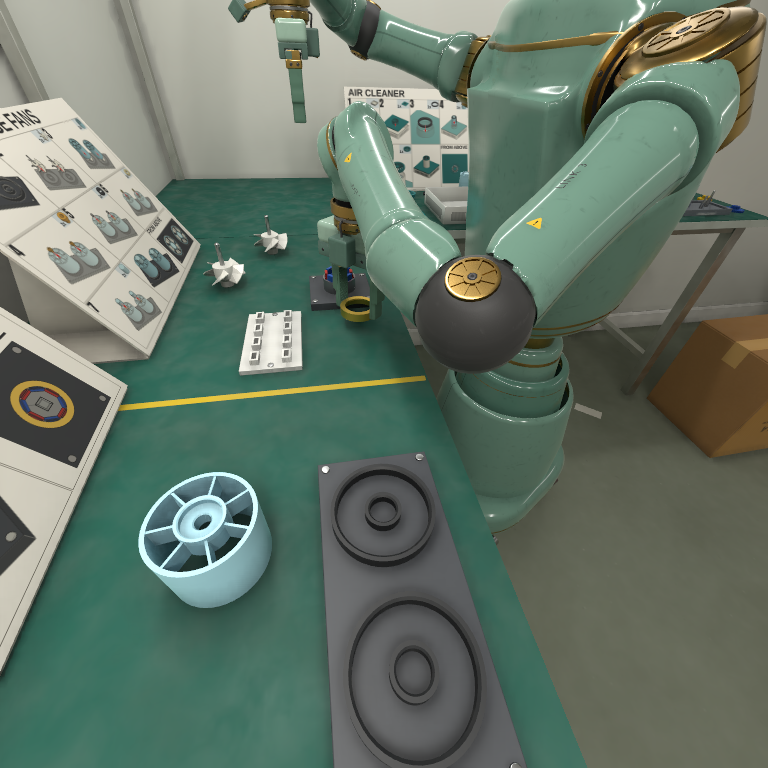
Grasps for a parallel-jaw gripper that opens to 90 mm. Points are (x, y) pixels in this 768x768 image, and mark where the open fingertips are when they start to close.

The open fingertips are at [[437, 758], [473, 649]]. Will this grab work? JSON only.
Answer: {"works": false, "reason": "misses"}

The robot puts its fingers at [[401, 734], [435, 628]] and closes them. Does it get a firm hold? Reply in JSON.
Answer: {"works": true}

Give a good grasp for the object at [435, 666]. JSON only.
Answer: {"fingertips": [[377, 650], [452, 697]]}

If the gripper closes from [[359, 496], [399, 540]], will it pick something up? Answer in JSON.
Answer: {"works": true}

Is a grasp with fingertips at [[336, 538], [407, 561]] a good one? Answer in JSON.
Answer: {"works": false, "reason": "misses"}

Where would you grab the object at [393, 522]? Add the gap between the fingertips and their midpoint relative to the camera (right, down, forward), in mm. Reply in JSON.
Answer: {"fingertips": [[353, 512], [412, 514]], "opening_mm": 55, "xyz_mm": [-1, 121, 336]}

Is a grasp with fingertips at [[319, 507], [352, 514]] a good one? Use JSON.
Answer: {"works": true}

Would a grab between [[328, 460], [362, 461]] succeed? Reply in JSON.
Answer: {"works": false, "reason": "misses"}

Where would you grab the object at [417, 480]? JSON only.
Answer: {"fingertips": [[414, 514], [445, 516]]}

